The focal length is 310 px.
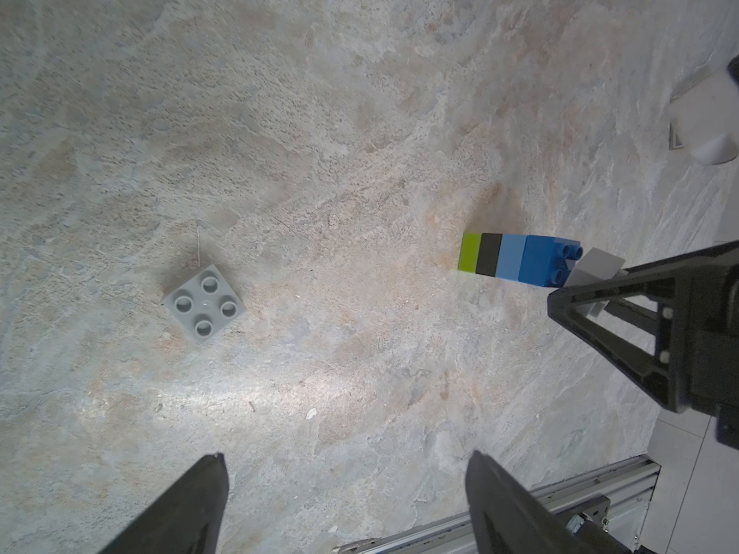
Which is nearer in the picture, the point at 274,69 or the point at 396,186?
the point at 274,69

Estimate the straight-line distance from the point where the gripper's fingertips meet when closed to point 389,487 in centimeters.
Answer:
22.4

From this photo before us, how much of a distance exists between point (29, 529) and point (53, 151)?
18.5cm

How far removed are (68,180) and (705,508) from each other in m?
0.94

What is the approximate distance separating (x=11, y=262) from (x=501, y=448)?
1.419 feet

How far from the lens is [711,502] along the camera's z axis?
557 millimetres

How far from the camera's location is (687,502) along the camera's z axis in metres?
0.58

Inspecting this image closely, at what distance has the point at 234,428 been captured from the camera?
0.643ft

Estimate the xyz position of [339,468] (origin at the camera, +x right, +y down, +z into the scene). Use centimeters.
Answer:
(-2.5, 14.6, 24.5)

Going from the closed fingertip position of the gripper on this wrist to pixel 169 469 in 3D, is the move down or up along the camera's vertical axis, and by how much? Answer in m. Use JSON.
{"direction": "down", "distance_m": 0.057}

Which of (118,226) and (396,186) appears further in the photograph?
(396,186)

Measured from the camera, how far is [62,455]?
0.15 meters

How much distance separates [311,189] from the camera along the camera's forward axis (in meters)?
0.20

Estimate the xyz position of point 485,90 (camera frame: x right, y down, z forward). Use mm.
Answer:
(91, -138, 260)

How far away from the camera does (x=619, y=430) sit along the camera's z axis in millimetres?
519

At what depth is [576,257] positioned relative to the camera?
237 mm

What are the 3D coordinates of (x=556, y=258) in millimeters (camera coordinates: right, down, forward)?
(129, -11, 226)

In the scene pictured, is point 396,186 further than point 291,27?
Yes

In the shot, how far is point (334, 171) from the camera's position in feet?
0.67

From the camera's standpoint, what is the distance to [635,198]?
414mm

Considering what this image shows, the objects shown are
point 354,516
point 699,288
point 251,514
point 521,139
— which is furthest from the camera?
point 521,139

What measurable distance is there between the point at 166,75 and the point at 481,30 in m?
0.22

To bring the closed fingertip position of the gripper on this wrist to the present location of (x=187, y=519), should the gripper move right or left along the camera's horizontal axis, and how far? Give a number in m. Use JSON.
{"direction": "left", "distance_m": 0.036}

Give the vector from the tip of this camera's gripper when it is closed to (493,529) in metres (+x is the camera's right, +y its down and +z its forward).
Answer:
(0.038, 0.005, -0.015)

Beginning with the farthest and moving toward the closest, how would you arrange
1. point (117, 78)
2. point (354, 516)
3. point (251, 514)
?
point (354, 516), point (251, 514), point (117, 78)

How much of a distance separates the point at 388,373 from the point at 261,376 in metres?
0.10

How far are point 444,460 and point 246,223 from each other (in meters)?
0.28
